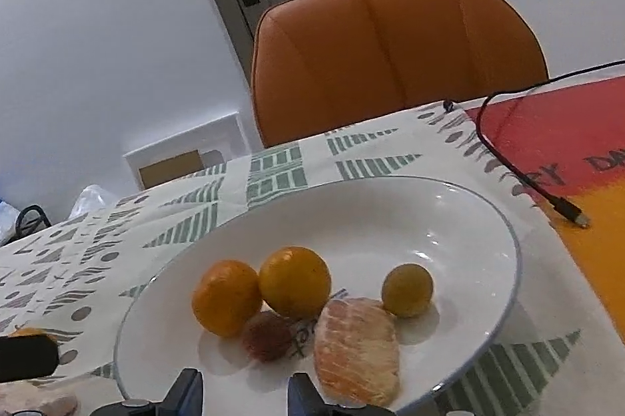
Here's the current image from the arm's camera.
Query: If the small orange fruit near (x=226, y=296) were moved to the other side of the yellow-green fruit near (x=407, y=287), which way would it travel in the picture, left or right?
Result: Right.
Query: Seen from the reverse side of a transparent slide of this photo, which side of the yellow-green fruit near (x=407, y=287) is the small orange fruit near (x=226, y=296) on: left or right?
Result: Right.
